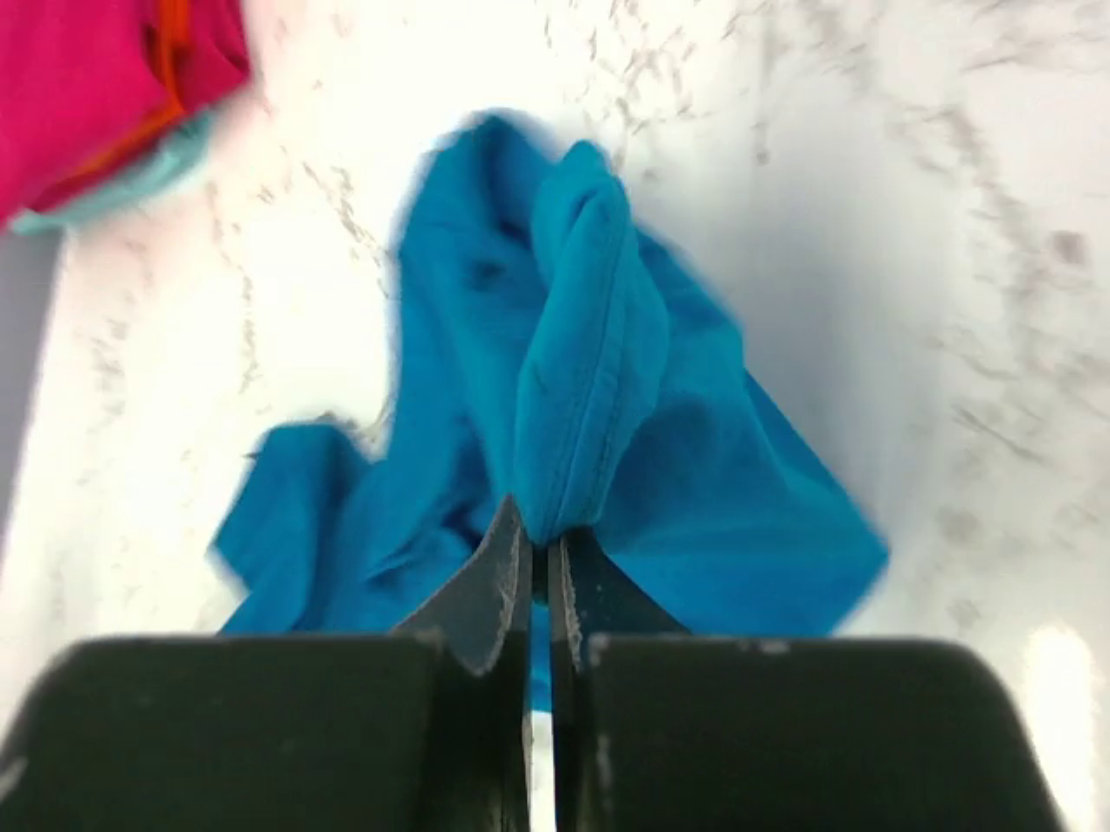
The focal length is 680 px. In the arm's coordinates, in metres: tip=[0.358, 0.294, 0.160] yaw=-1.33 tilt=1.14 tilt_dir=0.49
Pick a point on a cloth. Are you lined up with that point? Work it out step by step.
Cloth: at (576, 382)
Where the gripper would land if lowered straight down: (648, 525)
Gap right in the picture ≈ 0.013 m (as if seen from straight overhead; perspective puts the point's pixel left of the landing spot)
Gap up in the picture ≈ 0.026 m
Picture right, in the arm's axes = (cos(yaw), sin(yaw)) = (cos(-1.33), sin(-1.33)) = (0.238, -0.971)
Picture up, in the arm's axes = (-sin(yaw), cos(yaw)) = (0.971, 0.238)
Move = gap right × picture right + gap up × picture up = 0.013 × (0.238, -0.971) + 0.026 × (0.971, 0.238) = (0.028, -0.006) m
Goal = tip + move = (0.358, 0.294) + (0.028, -0.006) = (0.386, 0.288) m
Distance to move = √(0.028² + (-0.006)²) = 0.029 m
Lined up (within 0.02 m)? 0.029 ≥ 0.02, so no
